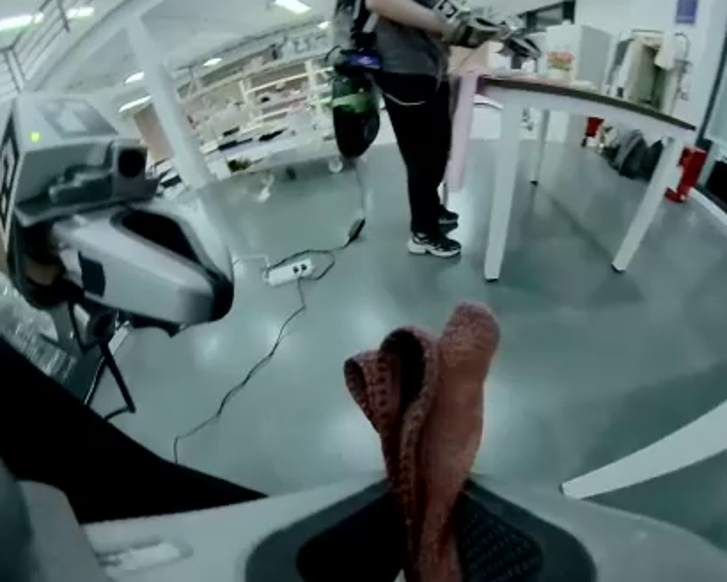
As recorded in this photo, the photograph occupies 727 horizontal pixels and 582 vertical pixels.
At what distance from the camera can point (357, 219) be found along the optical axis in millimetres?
1675

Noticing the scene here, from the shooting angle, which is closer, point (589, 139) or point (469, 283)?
point (469, 283)

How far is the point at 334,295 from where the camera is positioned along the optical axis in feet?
3.931

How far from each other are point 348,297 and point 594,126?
3433mm

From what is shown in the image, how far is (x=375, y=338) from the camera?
3.198 ft

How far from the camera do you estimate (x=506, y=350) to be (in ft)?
2.629

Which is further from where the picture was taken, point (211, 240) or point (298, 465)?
point (298, 465)

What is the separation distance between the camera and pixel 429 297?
3.477ft

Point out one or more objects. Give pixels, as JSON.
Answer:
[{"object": "red cloth", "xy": [422, 405]}]

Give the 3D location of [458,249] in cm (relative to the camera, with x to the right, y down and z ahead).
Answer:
(43.5, -20.6, 121.1)

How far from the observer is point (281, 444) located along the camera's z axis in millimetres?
774

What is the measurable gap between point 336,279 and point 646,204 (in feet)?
4.597

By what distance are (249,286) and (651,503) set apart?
6.029ft

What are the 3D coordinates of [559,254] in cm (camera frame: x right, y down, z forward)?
(93.6, -21.5, 109.8)

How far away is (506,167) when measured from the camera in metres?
0.749

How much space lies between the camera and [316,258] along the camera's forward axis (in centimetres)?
144.6

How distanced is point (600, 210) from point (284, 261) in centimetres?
200.0

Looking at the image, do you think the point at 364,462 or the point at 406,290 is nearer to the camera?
the point at 364,462
